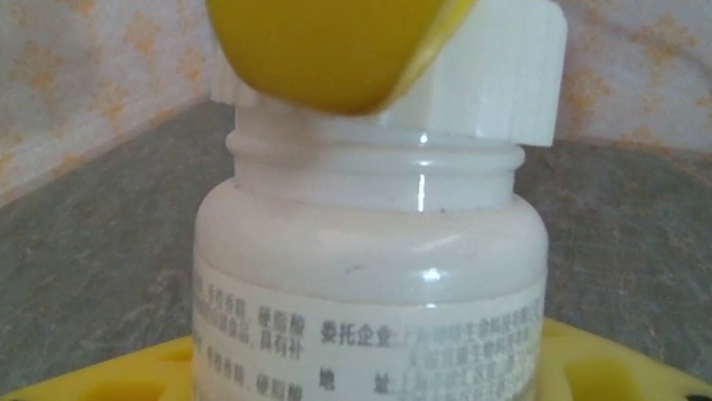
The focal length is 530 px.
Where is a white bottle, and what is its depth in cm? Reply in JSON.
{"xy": [371, 255], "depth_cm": 5.2}
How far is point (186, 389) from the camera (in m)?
0.069
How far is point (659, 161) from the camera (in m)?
0.500
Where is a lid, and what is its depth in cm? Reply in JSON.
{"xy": [490, 88], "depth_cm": 5.5}
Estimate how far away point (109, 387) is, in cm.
7.0
